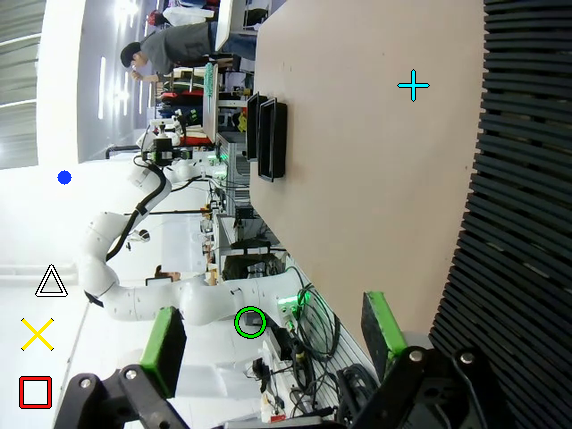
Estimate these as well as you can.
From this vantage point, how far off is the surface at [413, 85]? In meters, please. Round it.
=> 0.3
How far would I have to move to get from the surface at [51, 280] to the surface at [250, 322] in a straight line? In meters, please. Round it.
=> 3.0
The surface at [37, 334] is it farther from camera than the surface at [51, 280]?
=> No.
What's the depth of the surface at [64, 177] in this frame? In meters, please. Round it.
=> 3.5
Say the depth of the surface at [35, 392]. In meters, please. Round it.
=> 2.2
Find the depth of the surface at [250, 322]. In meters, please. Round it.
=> 3.9
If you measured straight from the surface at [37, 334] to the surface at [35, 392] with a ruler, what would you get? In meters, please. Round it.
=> 1.0
